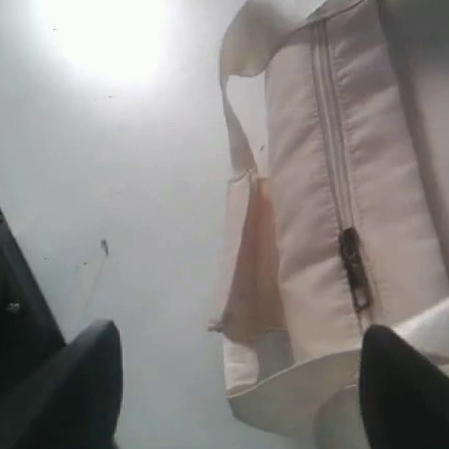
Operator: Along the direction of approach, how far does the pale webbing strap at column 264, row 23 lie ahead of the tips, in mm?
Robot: 220 mm
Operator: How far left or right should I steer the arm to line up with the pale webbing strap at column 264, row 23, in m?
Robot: right: 0.018 m
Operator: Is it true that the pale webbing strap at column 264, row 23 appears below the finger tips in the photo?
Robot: no
